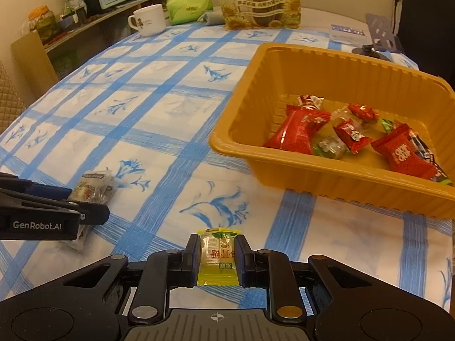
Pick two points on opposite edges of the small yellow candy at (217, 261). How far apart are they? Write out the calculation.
Real span ~ 3.5 cm
Opposite edges: (217, 286), (219, 227)
Apparent span = sqrt((219 - 217)**2 + (286 - 227)**2) = 59 px
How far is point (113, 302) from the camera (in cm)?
6.7
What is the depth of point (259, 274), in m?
0.090
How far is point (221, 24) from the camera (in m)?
0.579
